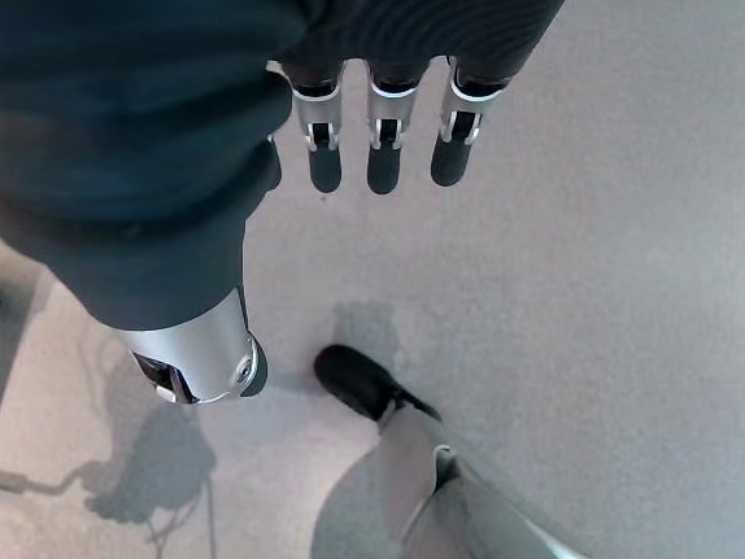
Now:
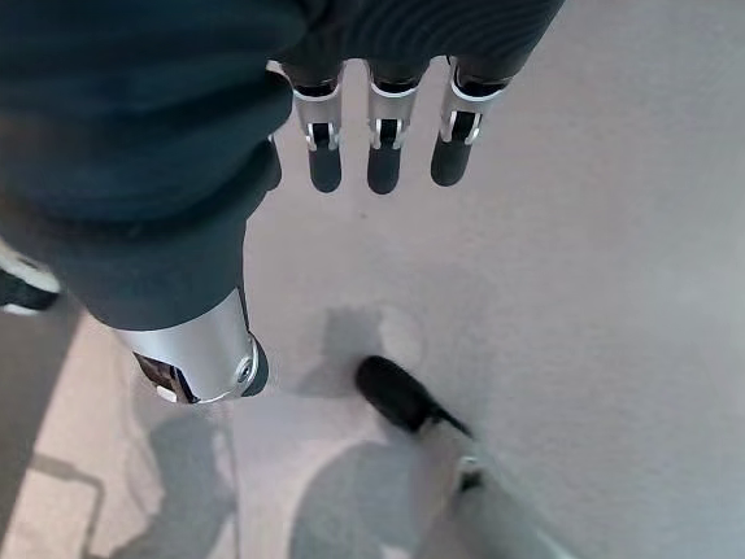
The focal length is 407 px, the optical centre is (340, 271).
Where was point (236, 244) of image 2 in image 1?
on the gripper
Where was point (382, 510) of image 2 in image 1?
[351, 502]
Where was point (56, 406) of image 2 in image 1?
[4, 418]
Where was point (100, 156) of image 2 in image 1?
on the gripper
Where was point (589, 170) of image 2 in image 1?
[550, 137]
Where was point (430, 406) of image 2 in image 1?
[392, 390]
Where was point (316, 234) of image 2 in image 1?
[269, 220]
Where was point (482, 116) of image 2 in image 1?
on the gripper
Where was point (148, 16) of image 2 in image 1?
on the gripper
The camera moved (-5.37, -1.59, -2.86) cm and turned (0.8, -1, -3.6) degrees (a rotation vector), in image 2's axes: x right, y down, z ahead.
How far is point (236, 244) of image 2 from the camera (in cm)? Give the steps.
In image 1: it moves with the camera, so can't triangulate
Estimated depth ≈ 10.1 cm
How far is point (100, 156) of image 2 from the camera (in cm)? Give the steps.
In image 1: it moves with the camera, so can't triangulate
Estimated depth ≈ 6.3 cm
